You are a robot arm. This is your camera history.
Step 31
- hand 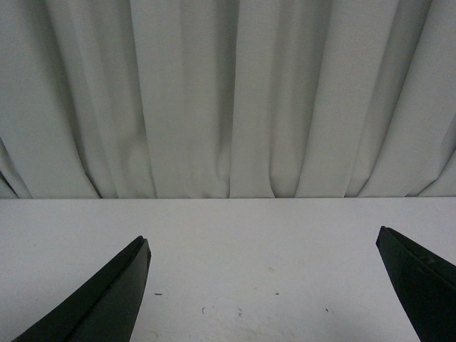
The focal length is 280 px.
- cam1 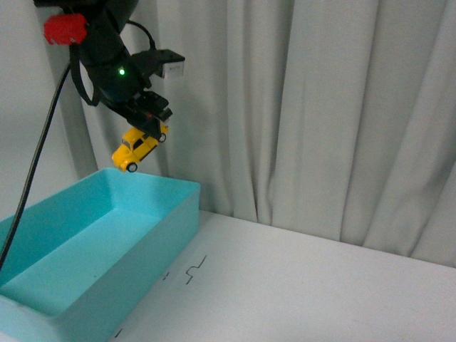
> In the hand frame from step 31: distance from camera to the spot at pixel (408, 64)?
It's about 41.8 centimetres away.
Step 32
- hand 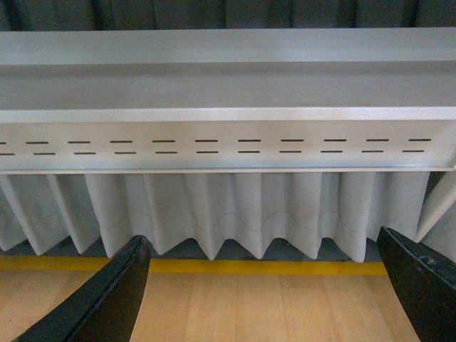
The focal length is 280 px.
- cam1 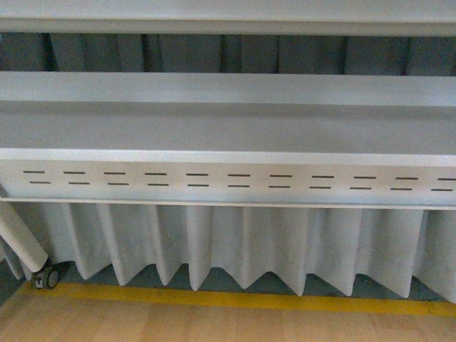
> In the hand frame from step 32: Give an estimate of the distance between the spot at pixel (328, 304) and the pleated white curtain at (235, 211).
~33.9 centimetres
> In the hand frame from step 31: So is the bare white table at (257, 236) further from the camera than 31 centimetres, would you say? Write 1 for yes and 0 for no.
1
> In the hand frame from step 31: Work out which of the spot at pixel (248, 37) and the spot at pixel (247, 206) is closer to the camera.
That would be the spot at pixel (248, 37).
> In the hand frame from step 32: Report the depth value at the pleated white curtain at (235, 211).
About 72.7 centimetres from the camera.
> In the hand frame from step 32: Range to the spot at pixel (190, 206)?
Looks like 73.2 centimetres.
